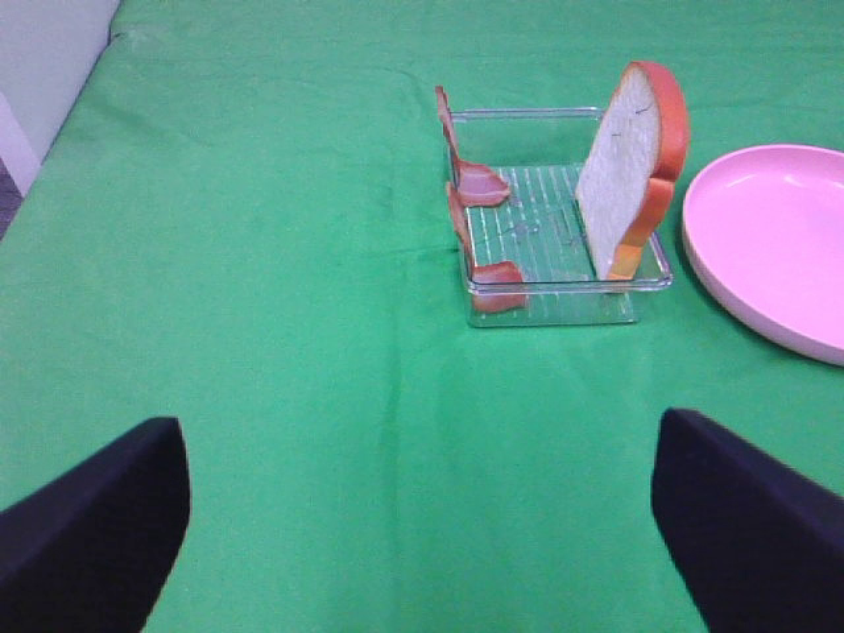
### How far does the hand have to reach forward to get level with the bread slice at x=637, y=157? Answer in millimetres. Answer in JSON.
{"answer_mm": 309}

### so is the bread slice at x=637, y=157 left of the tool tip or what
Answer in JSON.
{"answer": false}

